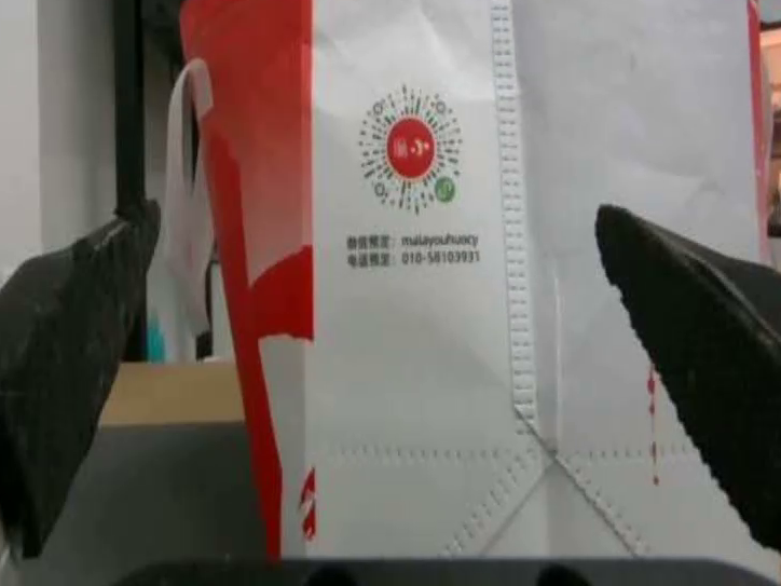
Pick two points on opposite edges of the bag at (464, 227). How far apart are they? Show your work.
Real span ~ 25.6 cm
Edges: (218, 243), (757, 208)
Span in pixels = sqrt((757 - 218)**2 + (243 - 208)**2) = 540 px
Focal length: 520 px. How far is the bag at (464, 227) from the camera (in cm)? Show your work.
Depth = focal length * real span / span in pixels = 520 * 25.6 / 540 = 24.7 cm
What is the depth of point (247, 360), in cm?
26.8
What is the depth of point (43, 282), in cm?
8.6
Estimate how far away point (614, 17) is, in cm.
23.4
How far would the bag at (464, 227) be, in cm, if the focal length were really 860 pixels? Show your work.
Depth = focal length * real span / span in pixels = 860 * 25.6 / 540 = 40.8 cm
